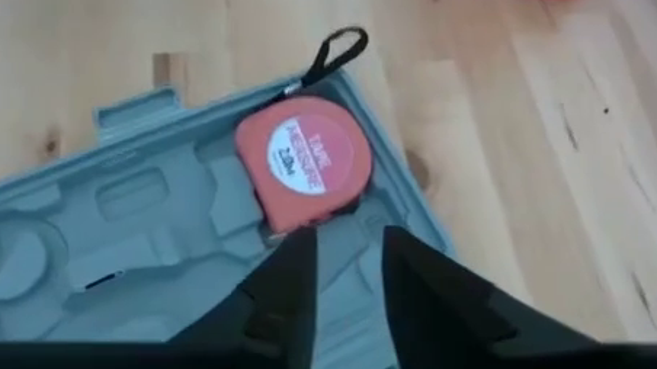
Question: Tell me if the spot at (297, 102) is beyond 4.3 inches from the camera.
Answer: Yes.

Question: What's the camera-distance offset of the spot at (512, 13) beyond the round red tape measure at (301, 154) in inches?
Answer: 3.4 inches.

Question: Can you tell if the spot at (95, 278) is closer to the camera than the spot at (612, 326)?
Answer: Yes.

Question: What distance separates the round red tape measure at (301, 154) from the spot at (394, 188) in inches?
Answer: 1.9 inches.

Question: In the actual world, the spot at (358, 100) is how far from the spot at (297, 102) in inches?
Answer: 1.3 inches.

